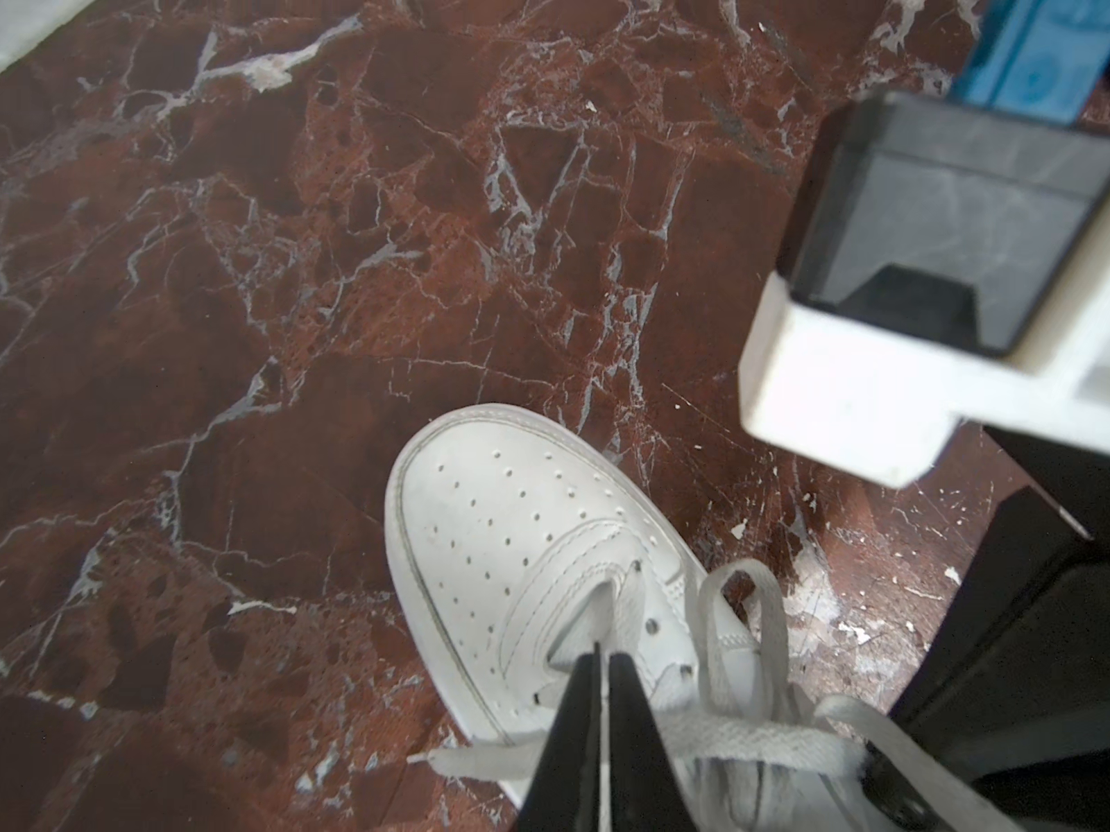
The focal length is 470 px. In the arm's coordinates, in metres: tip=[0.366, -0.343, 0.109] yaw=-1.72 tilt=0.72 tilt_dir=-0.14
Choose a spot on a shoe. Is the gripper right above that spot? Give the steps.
Shoe: at (540, 561)
Going straight down, the gripper lands at: (600, 615)
Error right in the picture ≈ -0.017 m
Error up in the picture ≈ 0.021 m
Picture right, in the arm's axes = (cos(yaw), sin(yaw)) = (cos(-1.72), sin(-1.72)) = (-0.149, -0.989)
Picture up, in the arm's axes = (-sin(yaw), cos(yaw)) = (0.989, -0.149)
Move = error right * picture right + error up * picture up = -0.017 * (-0.149, -0.989) + 0.021 * (0.989, -0.149) = (0.023, 0.014) m
Goal = tip + move = (0.366, -0.343) + (0.023, 0.014) = (0.389, -0.329) m
Distance to move = sqrt(0.023^2 + 0.014^2) = 0.027 m
Lined up (within 0.02 m)? 0.027 >= 0.02, so no
